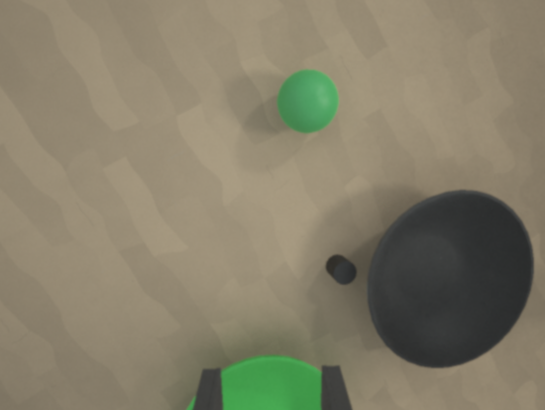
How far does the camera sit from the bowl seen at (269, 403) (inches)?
13.4

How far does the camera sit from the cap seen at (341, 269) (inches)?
12.3

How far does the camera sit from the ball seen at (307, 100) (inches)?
10.2

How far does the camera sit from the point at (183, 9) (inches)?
11.0

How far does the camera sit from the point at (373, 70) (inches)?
12.4

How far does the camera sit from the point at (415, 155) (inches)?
13.2

